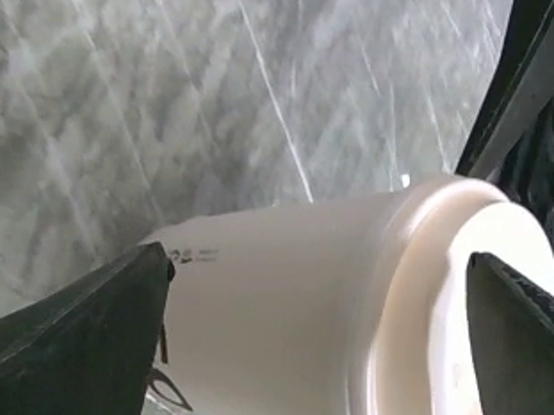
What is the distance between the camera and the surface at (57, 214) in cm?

22.3 cm

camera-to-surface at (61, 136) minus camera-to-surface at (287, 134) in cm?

-8.2 cm

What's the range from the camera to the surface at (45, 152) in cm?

21.9 cm

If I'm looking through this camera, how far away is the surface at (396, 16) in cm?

37.3 cm

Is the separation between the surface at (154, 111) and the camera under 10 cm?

no

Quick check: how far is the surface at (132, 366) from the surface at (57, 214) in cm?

10.3 cm

